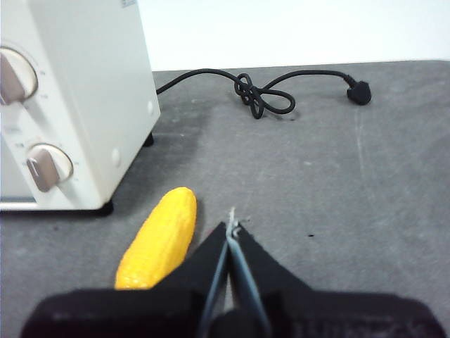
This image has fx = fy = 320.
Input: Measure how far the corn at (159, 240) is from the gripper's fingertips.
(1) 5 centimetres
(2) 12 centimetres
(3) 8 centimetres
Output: 2
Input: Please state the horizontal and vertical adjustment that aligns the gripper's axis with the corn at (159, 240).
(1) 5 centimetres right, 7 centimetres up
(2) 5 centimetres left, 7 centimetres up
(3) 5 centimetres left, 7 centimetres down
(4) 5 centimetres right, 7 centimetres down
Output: 3
